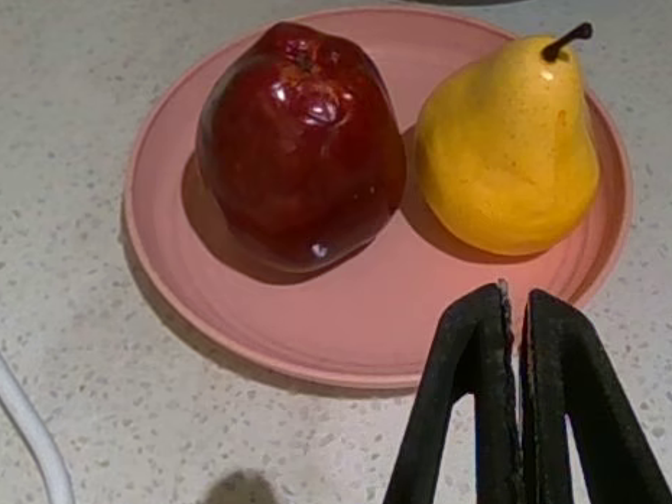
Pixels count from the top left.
Question: How far is the apple from where the picture was taken, in cm?
Answer: 30.5 centimeters

Question: Before the grasp: does the apple fit within a 4 centimeters grip aperture?
Answer: no

Question: Compute the norm of the vector from the apple at (298, 123) to the pink plate at (336, 328). Measure in cm.
Answer: 7.5 centimeters

